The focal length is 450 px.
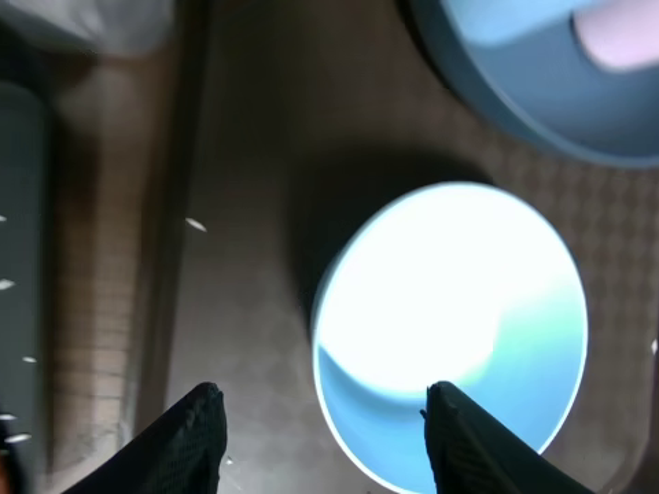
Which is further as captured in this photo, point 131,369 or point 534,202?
point 534,202

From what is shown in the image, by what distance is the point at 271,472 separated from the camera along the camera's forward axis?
7.54 inches

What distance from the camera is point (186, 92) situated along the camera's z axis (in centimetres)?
18.1

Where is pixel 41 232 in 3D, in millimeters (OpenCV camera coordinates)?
(-108, -5, 164)

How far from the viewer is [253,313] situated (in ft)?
0.623

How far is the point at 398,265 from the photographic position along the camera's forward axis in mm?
205

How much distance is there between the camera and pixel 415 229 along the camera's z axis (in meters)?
0.200

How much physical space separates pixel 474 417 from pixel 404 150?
15.7cm

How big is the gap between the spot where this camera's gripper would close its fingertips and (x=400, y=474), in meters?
0.099

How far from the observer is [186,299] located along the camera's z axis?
181 millimetres

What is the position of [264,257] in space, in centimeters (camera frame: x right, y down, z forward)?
(-2.8, 0.4, 19.1)

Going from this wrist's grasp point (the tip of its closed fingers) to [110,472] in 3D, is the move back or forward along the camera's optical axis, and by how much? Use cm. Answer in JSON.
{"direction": "back", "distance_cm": 3.7}

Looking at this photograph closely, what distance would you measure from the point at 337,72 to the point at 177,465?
7.00 inches

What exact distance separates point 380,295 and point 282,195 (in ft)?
0.208

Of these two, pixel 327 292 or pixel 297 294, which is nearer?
pixel 327 292

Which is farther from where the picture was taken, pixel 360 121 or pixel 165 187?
pixel 360 121

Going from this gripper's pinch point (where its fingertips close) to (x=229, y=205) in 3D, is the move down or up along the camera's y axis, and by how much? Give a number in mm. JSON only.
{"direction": "up", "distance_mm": 52}

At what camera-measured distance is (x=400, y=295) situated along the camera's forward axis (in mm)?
207

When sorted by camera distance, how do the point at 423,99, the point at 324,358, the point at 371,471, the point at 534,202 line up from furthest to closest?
the point at 534,202 → the point at 423,99 → the point at 324,358 → the point at 371,471

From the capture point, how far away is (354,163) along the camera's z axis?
0.671 ft

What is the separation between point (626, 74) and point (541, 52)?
0.162 ft

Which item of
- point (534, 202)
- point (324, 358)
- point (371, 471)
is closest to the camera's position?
point (371, 471)

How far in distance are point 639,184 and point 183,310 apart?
258 mm

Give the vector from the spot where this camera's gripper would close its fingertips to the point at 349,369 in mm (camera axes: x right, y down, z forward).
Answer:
(12, 22, 106)

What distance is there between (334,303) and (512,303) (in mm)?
86

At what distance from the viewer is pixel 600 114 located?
232 mm

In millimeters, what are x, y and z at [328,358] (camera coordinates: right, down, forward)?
(0, 49, 196)
